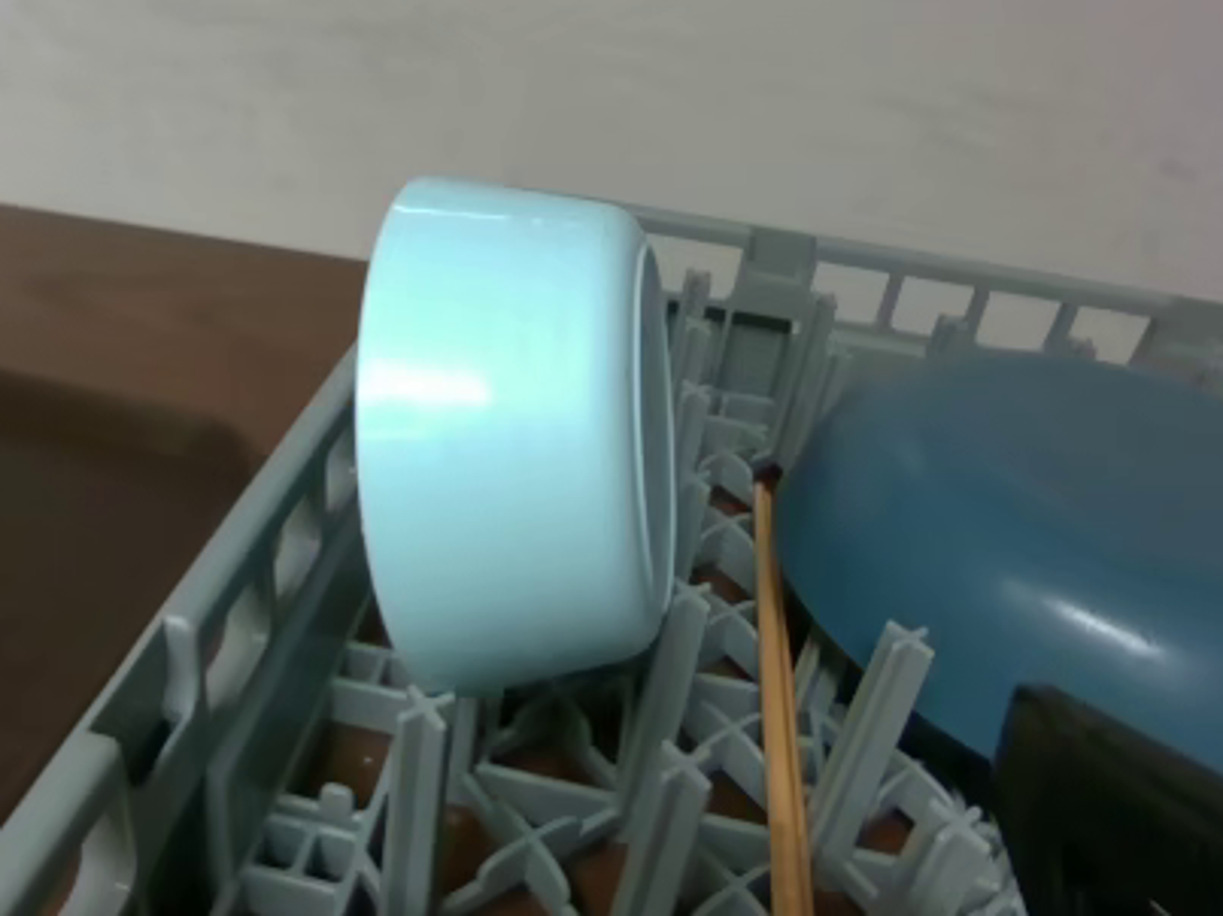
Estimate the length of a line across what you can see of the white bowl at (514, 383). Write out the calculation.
Real span ≈ 10.0 cm
Edges: (506, 189), (522, 680)
Span in pixels = √((522 - 506)² + (680 - 189)²) = 491 px
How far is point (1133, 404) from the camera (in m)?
0.317
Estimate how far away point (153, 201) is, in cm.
63.5
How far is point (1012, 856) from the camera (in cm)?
8.9
